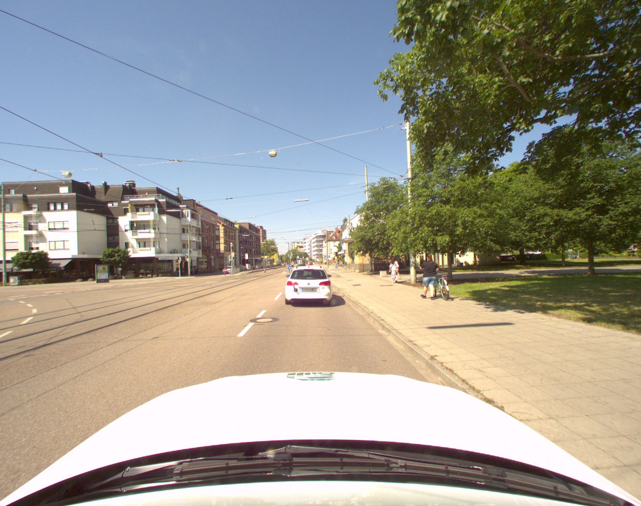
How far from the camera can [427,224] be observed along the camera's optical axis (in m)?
16.9

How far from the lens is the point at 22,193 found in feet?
141

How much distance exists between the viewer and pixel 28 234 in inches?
1546

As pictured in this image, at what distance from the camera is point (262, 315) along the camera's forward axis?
8.55 m

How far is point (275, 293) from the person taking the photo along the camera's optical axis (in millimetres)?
15133

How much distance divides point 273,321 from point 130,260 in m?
51.7

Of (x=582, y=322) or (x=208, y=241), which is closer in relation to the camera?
(x=582, y=322)

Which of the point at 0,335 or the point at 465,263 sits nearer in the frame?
the point at 0,335

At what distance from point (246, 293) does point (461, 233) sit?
12019 millimetres

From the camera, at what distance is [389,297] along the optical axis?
11.2 m

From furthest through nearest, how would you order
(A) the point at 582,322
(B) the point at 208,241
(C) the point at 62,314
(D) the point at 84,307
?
1. (B) the point at 208,241
2. (D) the point at 84,307
3. (C) the point at 62,314
4. (A) the point at 582,322

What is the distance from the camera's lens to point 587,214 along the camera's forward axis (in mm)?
18095

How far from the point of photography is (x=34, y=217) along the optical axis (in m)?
40.0

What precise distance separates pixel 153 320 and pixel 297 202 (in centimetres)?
2803

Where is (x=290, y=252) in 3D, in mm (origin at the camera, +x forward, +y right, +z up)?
(47700, -4921, 98)

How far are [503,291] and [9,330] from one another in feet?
52.1

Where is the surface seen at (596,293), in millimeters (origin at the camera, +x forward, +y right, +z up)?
(9861, 8811, -1303)

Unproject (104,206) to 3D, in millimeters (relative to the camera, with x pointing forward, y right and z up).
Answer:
(46383, -35158, 7465)

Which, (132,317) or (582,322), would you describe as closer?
(582,322)

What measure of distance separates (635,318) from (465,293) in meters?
5.16

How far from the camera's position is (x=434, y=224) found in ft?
58.4

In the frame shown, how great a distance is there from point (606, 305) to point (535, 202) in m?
13.9

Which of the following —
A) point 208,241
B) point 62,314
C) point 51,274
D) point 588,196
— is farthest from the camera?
point 208,241
